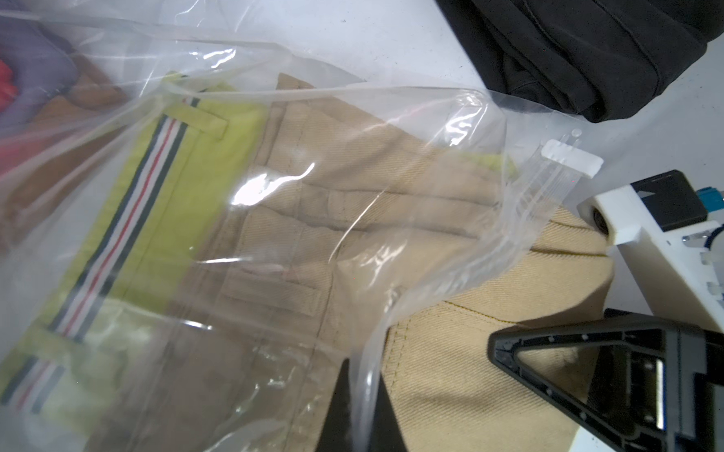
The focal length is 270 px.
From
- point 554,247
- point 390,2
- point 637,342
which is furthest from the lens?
point 390,2

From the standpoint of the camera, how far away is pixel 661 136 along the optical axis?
255mm

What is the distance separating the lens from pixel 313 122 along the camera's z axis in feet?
0.61

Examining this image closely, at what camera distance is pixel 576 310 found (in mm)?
164

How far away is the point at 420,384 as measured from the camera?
0.15m

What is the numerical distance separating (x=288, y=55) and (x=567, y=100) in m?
0.25

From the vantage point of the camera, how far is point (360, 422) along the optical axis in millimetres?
68

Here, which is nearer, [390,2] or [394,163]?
[394,163]

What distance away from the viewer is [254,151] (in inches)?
7.10

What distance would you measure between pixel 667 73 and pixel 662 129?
0.06m

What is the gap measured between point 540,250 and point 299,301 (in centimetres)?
14.7

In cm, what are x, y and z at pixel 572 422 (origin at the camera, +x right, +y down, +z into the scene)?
(11.9, 10.3, 16.1)

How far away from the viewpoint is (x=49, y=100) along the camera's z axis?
0.19 metres

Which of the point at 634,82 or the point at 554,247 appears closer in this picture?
the point at 554,247

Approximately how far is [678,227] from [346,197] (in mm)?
181

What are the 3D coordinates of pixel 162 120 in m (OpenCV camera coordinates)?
(-0.135, -0.067, 0.180)

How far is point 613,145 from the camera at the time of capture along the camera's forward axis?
0.25 metres

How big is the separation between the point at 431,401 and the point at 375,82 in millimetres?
243

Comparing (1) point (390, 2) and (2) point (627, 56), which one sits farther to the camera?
(1) point (390, 2)

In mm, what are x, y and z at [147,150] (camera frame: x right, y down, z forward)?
(-141, -47, 176)

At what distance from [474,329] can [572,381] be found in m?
0.06

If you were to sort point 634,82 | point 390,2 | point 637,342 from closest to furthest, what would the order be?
1. point 637,342
2. point 634,82
3. point 390,2

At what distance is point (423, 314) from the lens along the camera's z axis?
0.531ft
